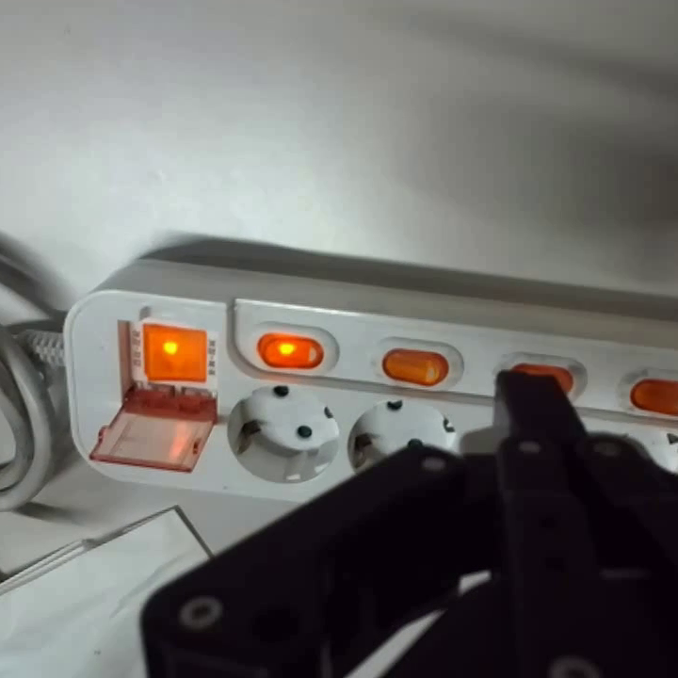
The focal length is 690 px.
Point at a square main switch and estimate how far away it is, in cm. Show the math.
Pixel: (174, 351)
Endpoints: (143, 354), (207, 354)
Span in pixels = 207 - 143 = 64 px
Physical span: about 2.2 cm
Distance = focal length * physical span / span in pixels = 690 * 2.2 / 64 = 23.7 cm
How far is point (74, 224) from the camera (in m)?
0.255
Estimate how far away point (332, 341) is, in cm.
23.0
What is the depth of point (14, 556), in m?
0.320
